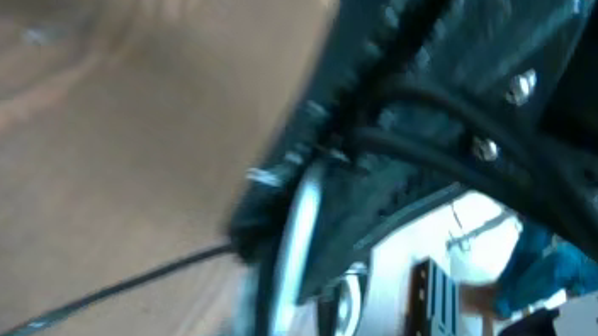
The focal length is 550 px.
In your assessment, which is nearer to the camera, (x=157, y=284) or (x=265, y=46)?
(x=157, y=284)

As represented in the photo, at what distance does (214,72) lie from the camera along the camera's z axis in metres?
0.56

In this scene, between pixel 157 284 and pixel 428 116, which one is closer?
pixel 428 116

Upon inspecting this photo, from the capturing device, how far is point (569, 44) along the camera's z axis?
101 mm

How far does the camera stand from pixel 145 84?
474 millimetres

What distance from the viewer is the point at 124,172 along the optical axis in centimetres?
40.5

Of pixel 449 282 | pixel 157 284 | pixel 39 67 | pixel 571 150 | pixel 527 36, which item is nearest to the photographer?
pixel 527 36

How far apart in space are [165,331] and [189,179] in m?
0.13

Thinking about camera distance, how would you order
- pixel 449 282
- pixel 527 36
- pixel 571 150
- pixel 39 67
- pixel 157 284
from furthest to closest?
pixel 449 282
pixel 39 67
pixel 157 284
pixel 571 150
pixel 527 36

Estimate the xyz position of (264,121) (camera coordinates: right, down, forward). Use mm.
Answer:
(-35, -48, 583)

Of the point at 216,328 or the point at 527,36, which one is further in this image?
the point at 216,328

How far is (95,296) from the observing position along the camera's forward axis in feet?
1.10

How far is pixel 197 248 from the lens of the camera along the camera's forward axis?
418 millimetres

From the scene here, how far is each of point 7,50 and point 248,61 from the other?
278mm

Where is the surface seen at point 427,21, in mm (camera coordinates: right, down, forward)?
(25, -28, 106)

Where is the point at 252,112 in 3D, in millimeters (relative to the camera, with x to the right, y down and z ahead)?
(-47, -56, 574)

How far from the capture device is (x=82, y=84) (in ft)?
1.38

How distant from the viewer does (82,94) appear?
1.361 feet

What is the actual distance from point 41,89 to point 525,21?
0.36 meters

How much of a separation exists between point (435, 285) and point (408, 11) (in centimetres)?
56.9

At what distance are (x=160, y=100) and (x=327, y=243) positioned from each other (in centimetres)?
39.4

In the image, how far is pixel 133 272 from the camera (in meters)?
0.36

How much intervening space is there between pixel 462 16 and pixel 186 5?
0.53 meters
